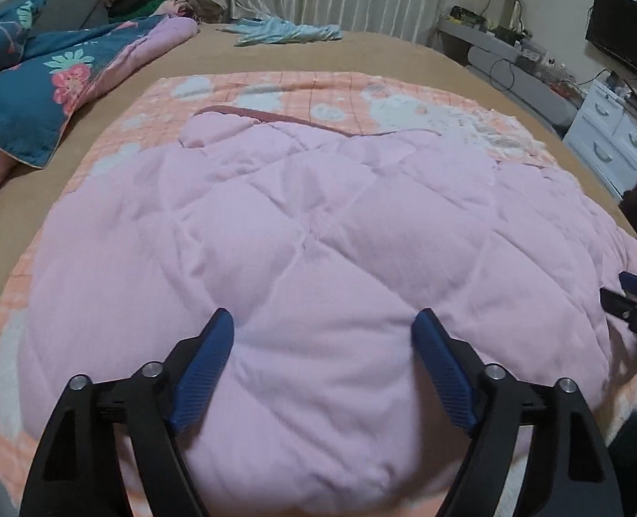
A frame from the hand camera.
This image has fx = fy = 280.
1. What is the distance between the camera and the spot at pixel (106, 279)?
Estimated at 9.9 centimetres.
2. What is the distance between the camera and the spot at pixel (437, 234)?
Estimated at 13.2 centimetres.
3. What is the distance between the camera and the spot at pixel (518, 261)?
Estimated at 12.8 centimetres.
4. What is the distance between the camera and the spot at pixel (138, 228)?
Estimated at 12.2 centimetres.
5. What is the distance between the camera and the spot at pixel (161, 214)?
Estimated at 13.3 centimetres.
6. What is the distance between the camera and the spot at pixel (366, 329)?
Estimated at 10.7 centimetres.
